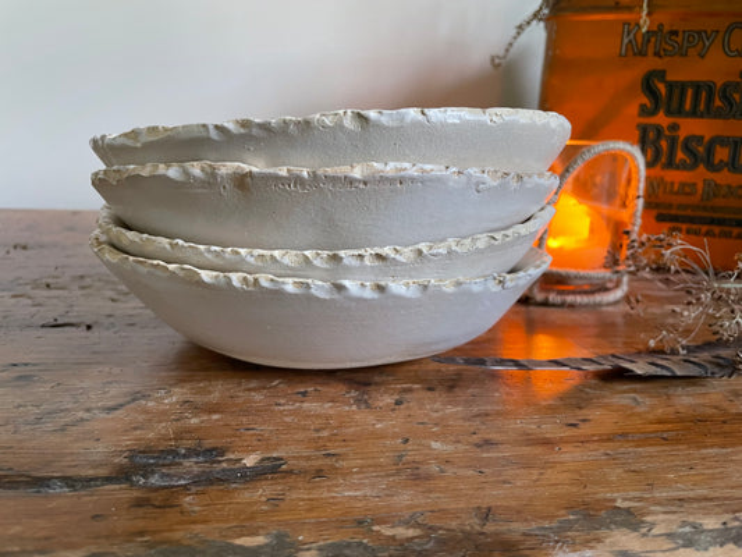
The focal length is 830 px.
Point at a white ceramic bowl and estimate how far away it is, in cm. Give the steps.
Location: (354, 141)
Opposite edges: (91, 145), (567, 137)
Apparent size = sqrt((567 - 91)^2 + (145 - 137)^2) = 476 px
True size: about 17.5 cm
Depth = focal length * true size / apparent size = 830 * 17.5 / 476 = 30.5 cm
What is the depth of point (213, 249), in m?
0.312
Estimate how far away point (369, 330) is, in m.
0.325
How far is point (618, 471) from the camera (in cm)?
29.4
